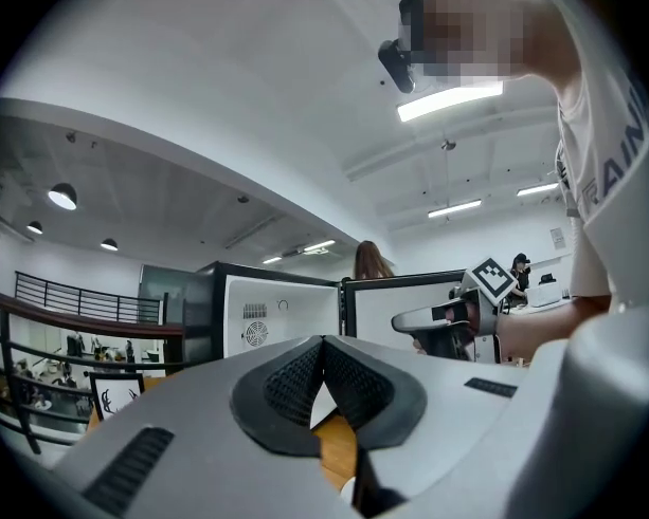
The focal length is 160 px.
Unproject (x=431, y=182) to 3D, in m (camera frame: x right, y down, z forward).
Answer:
(2.328, -1.680, 2.912)

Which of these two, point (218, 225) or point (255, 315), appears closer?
point (255, 315)

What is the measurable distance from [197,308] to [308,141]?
2589 mm

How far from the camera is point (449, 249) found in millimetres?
3726

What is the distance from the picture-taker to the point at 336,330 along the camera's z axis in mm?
512

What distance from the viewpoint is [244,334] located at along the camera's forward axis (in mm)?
442

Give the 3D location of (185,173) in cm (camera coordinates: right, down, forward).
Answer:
(-215.4, -133.9, 183.5)

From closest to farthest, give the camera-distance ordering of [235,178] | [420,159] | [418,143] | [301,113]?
[235,178]
[301,113]
[418,143]
[420,159]

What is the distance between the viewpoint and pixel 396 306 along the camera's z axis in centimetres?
46.1

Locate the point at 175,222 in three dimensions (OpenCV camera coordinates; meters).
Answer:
(-3.541, -0.881, 2.920)

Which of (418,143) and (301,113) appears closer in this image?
(301,113)

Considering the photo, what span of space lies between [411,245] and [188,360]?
5024 millimetres

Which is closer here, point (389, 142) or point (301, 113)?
point (301, 113)

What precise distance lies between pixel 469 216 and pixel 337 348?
18.151 ft

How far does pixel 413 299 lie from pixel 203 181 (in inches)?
122.00

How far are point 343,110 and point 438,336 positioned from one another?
2.729 metres

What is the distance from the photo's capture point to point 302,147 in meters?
1.933

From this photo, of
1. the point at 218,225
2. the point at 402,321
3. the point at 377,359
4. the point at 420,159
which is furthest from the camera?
the point at 218,225

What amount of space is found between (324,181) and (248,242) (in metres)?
3.171

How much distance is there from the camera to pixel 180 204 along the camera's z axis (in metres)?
2.431

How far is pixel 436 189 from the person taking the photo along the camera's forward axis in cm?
309.9

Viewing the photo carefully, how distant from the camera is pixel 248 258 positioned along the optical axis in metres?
5.233

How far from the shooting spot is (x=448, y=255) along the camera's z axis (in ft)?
12.167
